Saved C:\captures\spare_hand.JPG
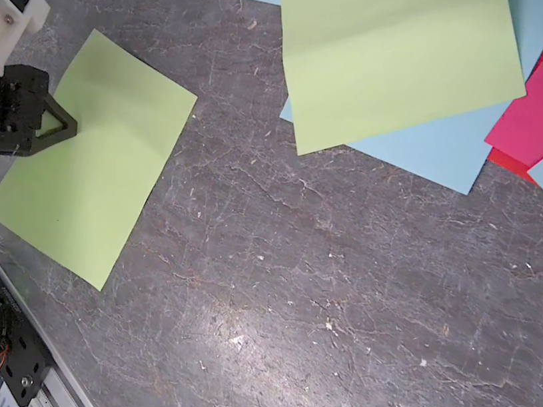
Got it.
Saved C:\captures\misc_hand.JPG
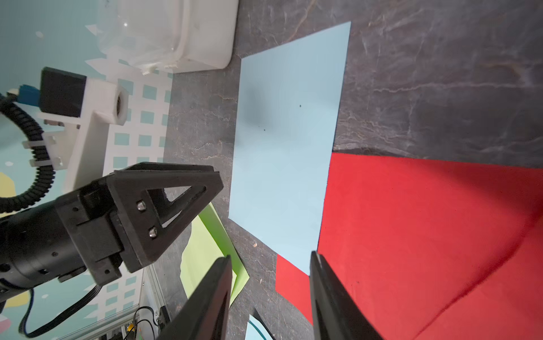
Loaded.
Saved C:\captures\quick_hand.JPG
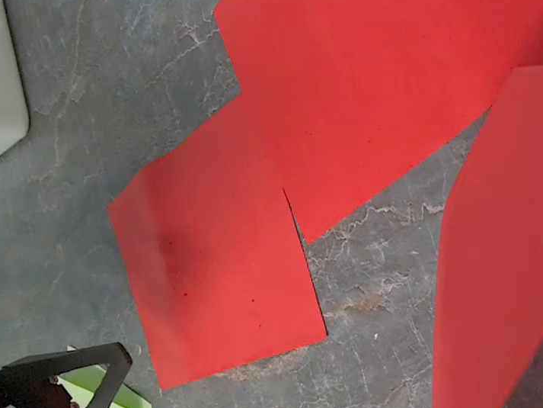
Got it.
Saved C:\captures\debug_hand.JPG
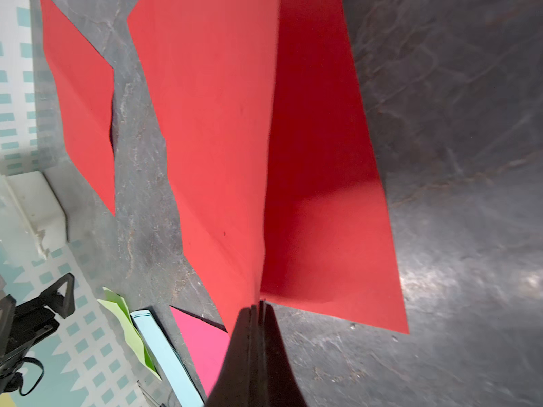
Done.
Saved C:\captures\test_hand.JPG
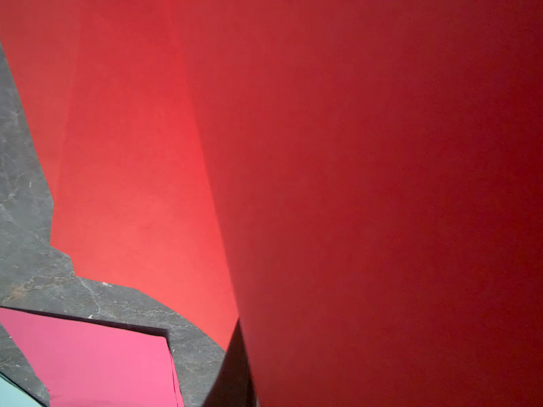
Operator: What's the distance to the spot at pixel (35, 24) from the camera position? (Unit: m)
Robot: In this image, the depth of the spot at pixel (35, 24) is roughly 0.081 m.
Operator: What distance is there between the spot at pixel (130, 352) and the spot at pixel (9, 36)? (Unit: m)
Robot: The distance from the spot at pixel (130, 352) to the spot at pixel (9, 36) is 0.224 m.
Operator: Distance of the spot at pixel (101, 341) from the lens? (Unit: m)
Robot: From the lens, the spot at pixel (101, 341) is about 0.194 m away.
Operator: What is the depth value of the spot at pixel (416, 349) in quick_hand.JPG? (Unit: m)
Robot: By my estimate, the spot at pixel (416, 349) in quick_hand.JPG is 0.250 m from the camera.
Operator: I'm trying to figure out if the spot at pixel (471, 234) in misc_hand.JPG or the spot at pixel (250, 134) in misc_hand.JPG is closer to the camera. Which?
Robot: Comparing the spot at pixel (471, 234) in misc_hand.JPG with the spot at pixel (250, 134) in misc_hand.JPG, the nearer to the camera is the spot at pixel (471, 234) in misc_hand.JPG.
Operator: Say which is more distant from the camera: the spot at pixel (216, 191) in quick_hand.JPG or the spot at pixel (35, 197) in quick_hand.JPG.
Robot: From the camera's viewpoint, the farther of the spot at pixel (216, 191) in quick_hand.JPG and the spot at pixel (35, 197) in quick_hand.JPG is the spot at pixel (35, 197) in quick_hand.JPG.
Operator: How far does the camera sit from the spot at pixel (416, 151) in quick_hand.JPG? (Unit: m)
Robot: From the lens, the spot at pixel (416, 151) in quick_hand.JPG is about 0.244 m away.
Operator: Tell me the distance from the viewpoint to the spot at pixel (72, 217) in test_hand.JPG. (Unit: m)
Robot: The spot at pixel (72, 217) in test_hand.JPG has a depth from the camera of 0.129 m.
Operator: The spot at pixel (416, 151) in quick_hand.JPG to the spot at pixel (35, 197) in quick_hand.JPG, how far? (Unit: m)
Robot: The spot at pixel (35, 197) in quick_hand.JPG lies at a distance from the spot at pixel (416, 151) in quick_hand.JPG of about 0.458 m.
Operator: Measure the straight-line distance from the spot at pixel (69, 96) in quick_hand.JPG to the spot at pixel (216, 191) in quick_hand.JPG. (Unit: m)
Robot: The spot at pixel (216, 191) in quick_hand.JPG lies at a distance from the spot at pixel (69, 96) in quick_hand.JPG of about 0.208 m.
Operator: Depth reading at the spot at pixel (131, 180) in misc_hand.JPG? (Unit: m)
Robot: The range from the camera to the spot at pixel (131, 180) in misc_hand.JPG is 0.136 m.
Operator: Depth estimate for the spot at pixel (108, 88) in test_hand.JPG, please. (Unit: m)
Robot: From where the picture was taken, the spot at pixel (108, 88) in test_hand.JPG is about 0.093 m away.
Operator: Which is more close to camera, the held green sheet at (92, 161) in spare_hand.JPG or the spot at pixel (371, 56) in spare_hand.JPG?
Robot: Checking the held green sheet at (92, 161) in spare_hand.JPG against the spot at pixel (371, 56) in spare_hand.JPG, the one with less depth is the spot at pixel (371, 56) in spare_hand.JPG.
